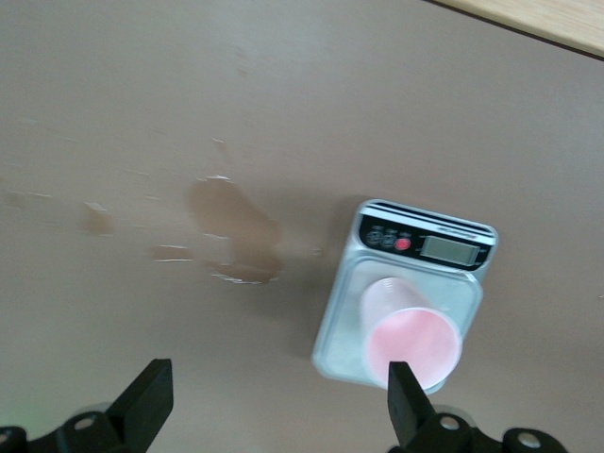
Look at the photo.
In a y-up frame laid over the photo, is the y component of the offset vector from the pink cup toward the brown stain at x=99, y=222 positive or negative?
Positive.
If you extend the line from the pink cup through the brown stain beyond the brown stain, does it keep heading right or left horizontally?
Left.
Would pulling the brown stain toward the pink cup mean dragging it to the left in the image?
No.
